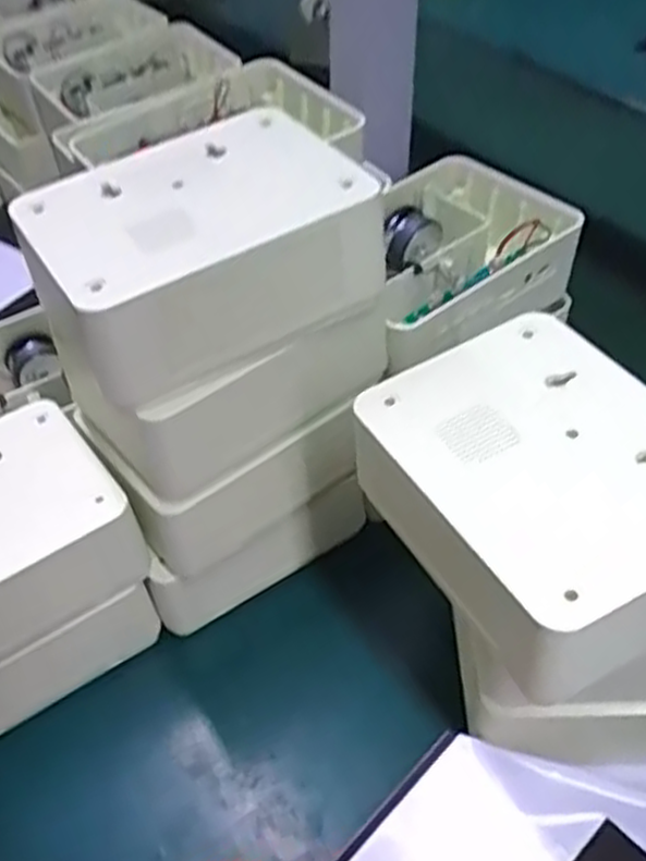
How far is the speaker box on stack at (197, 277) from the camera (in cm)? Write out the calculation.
Edges: (48, 315), (378, 182)
Physical size ≈ 15.8 cm
Size in pixels = sqrt((378 - 48)^2 + (315 - 182)^2) = 356 px
Focal length ≈ 820 px
Depth = focal length * physical size / size in pixels = 820 * 15.8 / 356 = 36.4 cm
